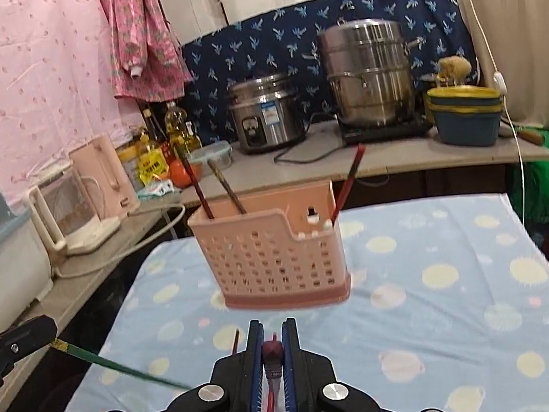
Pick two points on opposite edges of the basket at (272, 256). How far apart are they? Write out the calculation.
Real size: about 15.9 cm
Opposite edges: (258, 193), (280, 308)
Apparent size = sqrt((280 - 258)^2 + (308 - 193)^2) = 117 px
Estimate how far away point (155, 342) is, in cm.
44.6
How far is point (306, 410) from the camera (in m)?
0.07
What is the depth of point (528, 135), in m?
0.64
